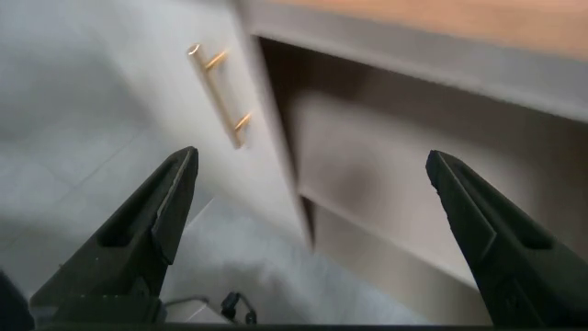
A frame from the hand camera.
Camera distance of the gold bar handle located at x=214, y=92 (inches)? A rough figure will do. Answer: Estimated at 13 in.
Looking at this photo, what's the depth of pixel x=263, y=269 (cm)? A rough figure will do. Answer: 88 cm.
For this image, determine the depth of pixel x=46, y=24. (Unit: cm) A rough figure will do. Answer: Close to 48 cm.
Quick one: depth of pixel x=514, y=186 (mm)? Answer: Maybe 477 mm.
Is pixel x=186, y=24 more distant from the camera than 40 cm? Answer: no
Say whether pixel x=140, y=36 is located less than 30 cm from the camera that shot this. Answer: no
